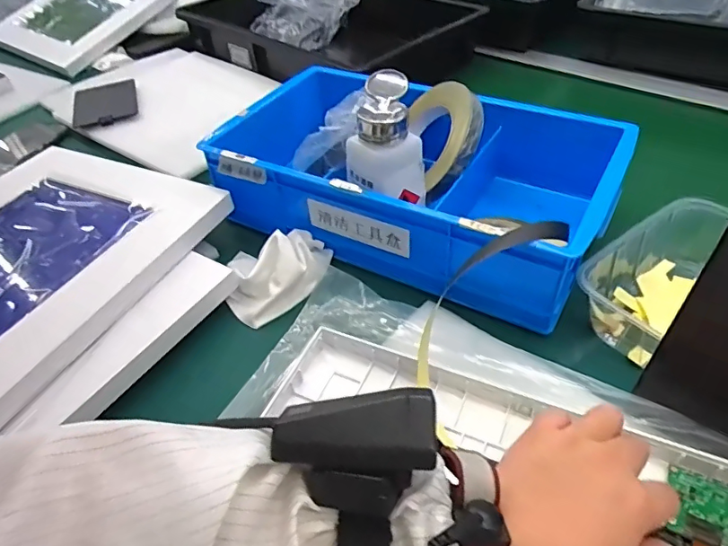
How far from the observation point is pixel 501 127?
1.704ft

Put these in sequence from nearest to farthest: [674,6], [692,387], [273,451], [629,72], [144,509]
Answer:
1. [144,509]
2. [273,451]
3. [692,387]
4. [674,6]
5. [629,72]

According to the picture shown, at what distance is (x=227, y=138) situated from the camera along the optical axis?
495 mm

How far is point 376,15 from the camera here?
0.900 meters

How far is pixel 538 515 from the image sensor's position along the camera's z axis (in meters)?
0.238

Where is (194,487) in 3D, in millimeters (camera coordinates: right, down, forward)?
(-63, 80, 192)

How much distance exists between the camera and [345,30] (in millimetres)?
914

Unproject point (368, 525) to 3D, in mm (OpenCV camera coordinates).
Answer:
(2, 107, 219)

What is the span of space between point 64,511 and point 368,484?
115mm

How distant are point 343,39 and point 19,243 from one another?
657mm

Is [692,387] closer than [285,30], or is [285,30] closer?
[692,387]

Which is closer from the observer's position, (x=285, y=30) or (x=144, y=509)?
(x=144, y=509)

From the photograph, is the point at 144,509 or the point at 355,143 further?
the point at 355,143

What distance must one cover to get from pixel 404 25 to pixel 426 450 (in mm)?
815

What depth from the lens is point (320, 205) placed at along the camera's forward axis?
1.461ft

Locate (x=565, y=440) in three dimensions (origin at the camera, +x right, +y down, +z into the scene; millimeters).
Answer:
(103, 86, 268)

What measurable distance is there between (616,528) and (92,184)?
1.751 feet

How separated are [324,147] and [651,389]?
1.048ft

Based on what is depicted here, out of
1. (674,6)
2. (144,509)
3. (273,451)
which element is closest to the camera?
(144,509)

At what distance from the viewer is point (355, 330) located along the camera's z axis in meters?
0.392

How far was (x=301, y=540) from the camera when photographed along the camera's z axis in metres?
0.212

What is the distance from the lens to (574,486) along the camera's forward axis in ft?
0.812

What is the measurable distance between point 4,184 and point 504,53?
686mm
